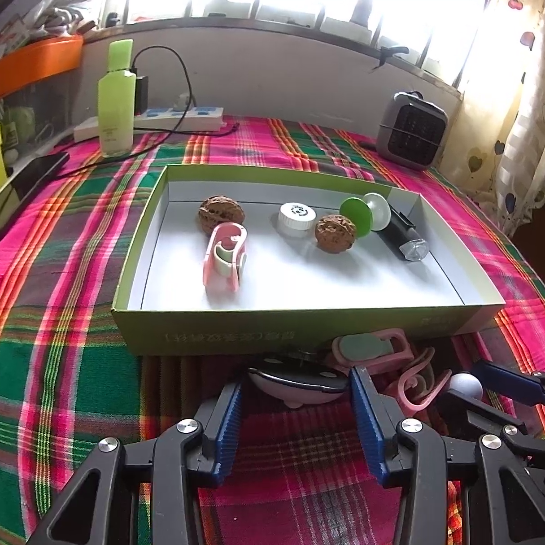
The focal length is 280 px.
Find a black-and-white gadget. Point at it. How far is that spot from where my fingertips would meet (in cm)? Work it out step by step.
Where the fingertips would meet: pixel (297, 374), depth ≈ 13.1 cm
Black-and-white gadget: pixel (298, 387), depth ≈ 10.1 cm
Ahead = object depth − fingertip depth = 10.1 − 13.1 = -3.0 cm
Right of the fingertips ≈ 0.0 cm
Down from the fingertips ≈ -0.3 cm
Distance = √(ahead² + right² + down²) = √((-3.0)² + 0.0² + (-0.3)²) = 3.0 cm
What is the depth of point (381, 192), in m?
0.24
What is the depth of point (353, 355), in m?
0.13
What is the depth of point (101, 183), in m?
0.21
